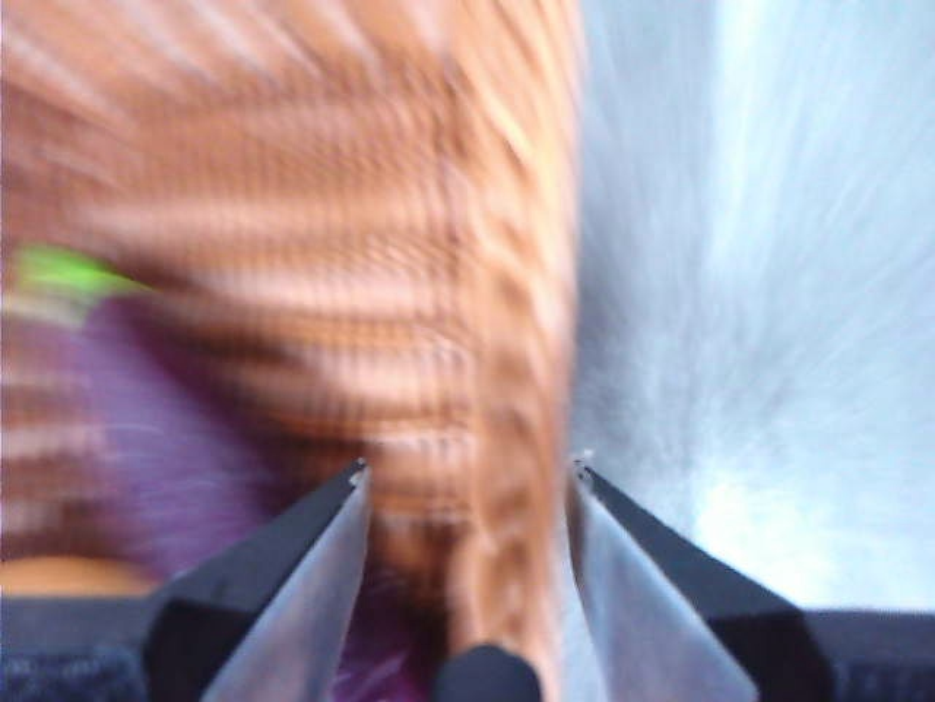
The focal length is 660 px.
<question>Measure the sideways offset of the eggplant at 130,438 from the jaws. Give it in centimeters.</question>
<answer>left: 8.4 cm</answer>
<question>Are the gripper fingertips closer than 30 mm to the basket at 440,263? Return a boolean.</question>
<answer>false</answer>
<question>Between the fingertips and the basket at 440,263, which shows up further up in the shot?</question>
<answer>the basket at 440,263</answer>
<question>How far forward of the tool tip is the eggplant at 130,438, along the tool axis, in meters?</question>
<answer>0.025 m</answer>
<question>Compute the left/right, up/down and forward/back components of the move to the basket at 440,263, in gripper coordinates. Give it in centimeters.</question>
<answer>left: 1.0 cm, up: 3.2 cm, forward: 5.0 cm</answer>
